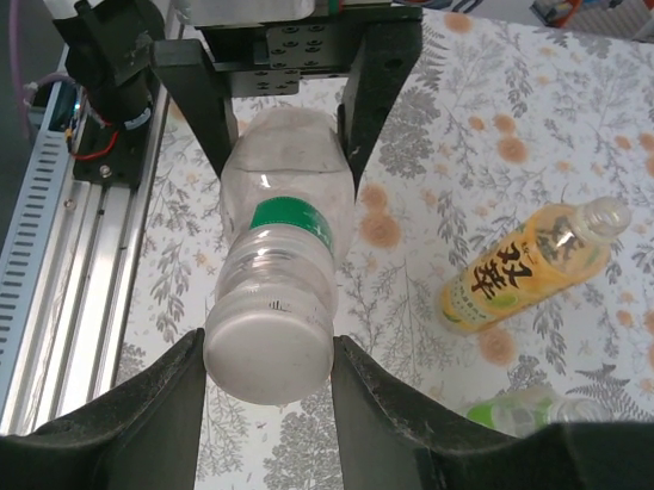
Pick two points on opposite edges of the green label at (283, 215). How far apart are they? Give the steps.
Physical size ≈ 2.9 cm
Opposite edges: (256, 208), (329, 229)
Size in the image = √((329 - 256)² + (229 - 208)²) = 76 px
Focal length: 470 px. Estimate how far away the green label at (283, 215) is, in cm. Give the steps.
Depth = focal length · physical size / size in the image = 470 · 2.9 / 76 = 17.9 cm
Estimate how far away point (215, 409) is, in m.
0.436
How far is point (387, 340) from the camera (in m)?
0.479
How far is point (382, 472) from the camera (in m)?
0.080
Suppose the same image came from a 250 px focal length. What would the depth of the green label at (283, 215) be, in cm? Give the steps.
Depth = focal length · physical size / size in the image = 250 · 2.9 / 76 = 9.5 cm
